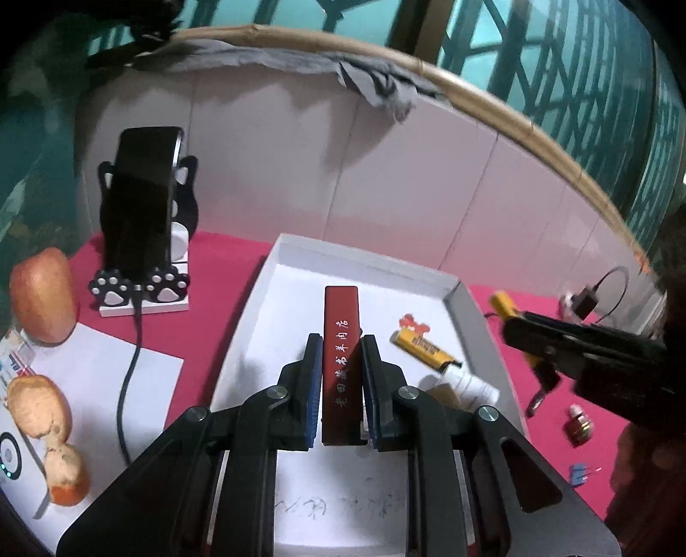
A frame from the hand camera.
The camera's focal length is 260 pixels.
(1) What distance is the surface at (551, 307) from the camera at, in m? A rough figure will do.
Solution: 0.46m
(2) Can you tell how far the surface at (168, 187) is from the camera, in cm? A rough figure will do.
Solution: 20cm
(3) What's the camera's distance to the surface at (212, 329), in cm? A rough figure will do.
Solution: 22cm
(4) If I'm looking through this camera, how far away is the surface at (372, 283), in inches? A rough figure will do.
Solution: 13in
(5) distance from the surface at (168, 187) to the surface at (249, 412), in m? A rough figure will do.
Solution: 0.23m
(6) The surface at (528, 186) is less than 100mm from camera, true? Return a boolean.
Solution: false
